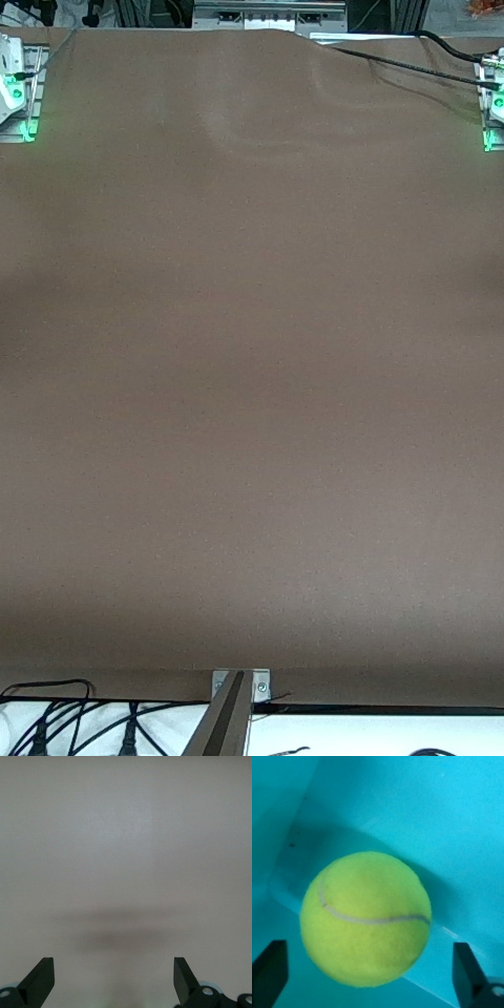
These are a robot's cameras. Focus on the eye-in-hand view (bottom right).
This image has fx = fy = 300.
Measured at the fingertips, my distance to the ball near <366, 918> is 2.4 centimetres.
